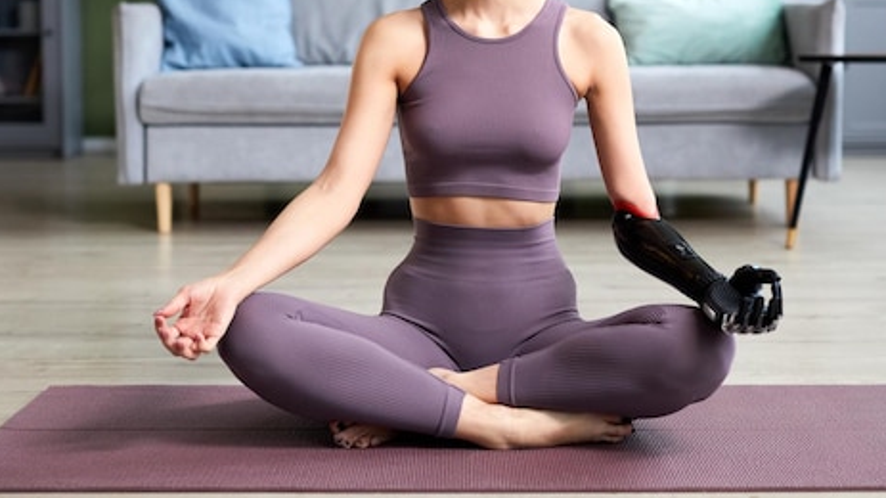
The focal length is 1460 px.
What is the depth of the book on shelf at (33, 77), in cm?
650.8
